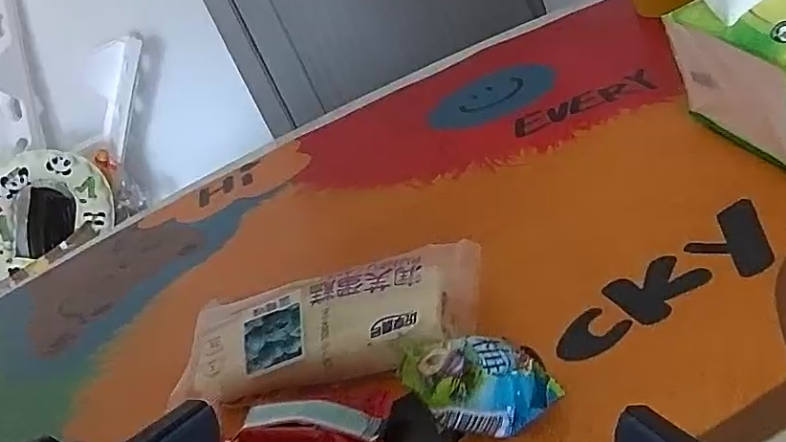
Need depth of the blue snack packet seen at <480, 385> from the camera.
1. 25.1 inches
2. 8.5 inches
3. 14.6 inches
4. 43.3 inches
2.
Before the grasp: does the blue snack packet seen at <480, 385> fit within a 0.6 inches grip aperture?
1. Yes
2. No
2.
